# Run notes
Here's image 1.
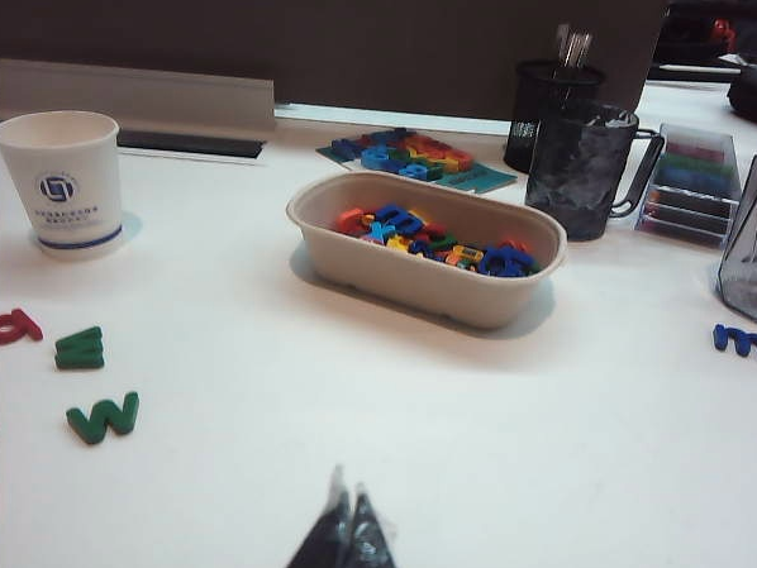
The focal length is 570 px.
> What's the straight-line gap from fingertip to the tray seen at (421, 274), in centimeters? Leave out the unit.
26
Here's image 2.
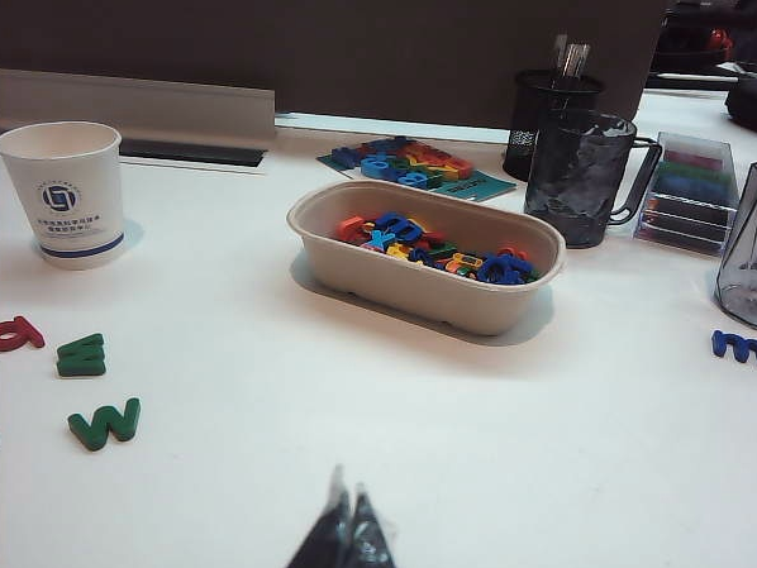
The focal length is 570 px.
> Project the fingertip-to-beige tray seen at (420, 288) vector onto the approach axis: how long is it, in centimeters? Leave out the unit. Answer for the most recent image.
24
